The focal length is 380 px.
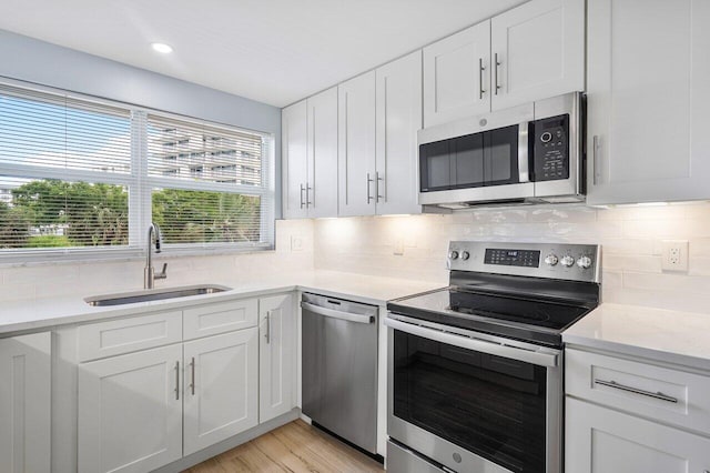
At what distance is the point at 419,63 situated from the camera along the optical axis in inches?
81.5

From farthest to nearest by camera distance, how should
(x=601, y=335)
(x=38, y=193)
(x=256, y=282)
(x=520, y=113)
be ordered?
(x=256, y=282), (x=38, y=193), (x=520, y=113), (x=601, y=335)

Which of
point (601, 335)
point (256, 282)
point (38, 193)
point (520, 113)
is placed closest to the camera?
point (601, 335)

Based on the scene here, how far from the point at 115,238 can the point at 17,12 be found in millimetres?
1184

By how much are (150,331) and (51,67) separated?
152cm

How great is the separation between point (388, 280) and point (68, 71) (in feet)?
7.34

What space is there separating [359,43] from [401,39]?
0.72 feet

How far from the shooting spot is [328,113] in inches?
103

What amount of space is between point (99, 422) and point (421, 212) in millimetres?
1823

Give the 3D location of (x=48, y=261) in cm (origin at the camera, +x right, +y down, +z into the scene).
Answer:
(-165, 13, 202)

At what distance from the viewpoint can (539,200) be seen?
1.76 metres

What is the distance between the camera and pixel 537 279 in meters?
1.89

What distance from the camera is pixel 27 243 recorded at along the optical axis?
1.99 metres

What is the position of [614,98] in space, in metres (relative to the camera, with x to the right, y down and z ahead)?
(0.99, -0.53, 1.44)

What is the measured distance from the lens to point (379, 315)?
194 centimetres

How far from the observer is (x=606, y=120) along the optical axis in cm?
147

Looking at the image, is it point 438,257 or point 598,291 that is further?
point 438,257

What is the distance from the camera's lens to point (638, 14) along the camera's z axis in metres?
1.39

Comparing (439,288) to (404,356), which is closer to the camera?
(404,356)

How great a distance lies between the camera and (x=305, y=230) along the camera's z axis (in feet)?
10.7

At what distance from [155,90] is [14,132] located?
2.53 feet

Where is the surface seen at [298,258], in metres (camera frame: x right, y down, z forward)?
(-0.48, 0.18, 3.20)
